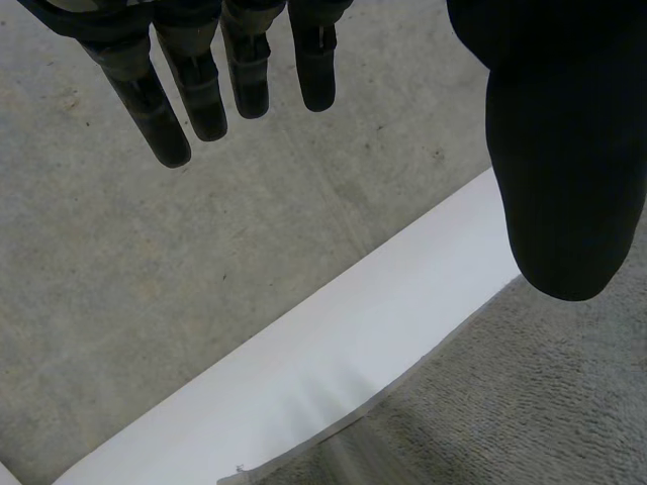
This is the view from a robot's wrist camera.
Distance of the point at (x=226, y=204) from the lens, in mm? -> 590 mm.
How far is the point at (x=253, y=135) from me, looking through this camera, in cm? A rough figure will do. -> 60 cm.
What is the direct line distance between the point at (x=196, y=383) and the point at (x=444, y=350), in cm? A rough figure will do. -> 39 cm.
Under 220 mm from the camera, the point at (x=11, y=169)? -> No.
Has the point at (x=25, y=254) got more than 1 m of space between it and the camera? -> No.
